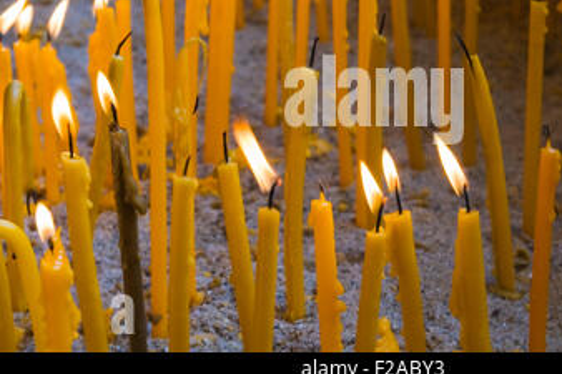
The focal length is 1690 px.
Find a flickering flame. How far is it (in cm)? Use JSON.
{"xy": [255, 155], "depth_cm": 74.3}
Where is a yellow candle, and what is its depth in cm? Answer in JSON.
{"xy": [155, 122], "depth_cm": 81.8}
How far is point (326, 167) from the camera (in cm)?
100.6
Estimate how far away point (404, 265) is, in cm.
71.6
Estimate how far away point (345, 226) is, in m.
0.938
